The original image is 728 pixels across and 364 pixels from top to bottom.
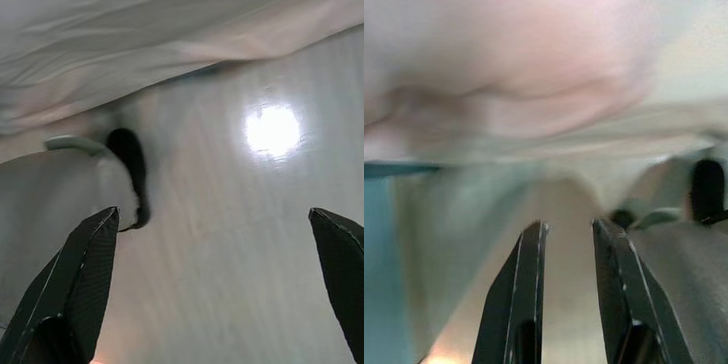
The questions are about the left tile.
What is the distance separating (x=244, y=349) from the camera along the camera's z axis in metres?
0.645

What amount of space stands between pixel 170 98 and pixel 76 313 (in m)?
0.541

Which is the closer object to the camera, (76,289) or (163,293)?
(76,289)

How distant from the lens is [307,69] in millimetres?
548

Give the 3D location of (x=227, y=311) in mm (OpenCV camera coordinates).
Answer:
(90, 258, 638)

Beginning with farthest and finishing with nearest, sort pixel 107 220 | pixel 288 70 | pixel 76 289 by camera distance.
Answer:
pixel 288 70, pixel 107 220, pixel 76 289

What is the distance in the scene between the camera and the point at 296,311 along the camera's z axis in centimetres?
61.4

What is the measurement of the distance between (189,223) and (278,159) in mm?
205

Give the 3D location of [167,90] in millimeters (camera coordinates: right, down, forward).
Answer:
(-26, -166, 582)

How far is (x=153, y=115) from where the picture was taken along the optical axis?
59.2 cm

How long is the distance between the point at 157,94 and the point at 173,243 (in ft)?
0.935

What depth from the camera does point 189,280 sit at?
640mm

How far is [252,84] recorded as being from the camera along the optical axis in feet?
1.852

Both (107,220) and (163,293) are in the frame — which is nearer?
(107,220)

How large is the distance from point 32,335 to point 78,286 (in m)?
0.014

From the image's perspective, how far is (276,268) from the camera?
0.609m

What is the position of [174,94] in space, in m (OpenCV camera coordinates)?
(-0.013, -0.159, 0.582)

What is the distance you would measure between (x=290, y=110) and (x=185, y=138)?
0.194m

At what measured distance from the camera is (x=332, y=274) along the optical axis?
0.097 m

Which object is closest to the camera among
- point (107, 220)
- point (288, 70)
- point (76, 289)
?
point (76, 289)

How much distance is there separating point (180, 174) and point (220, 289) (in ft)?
0.796

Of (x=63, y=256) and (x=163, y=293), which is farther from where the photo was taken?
(x=163, y=293)

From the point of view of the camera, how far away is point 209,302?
2.101ft
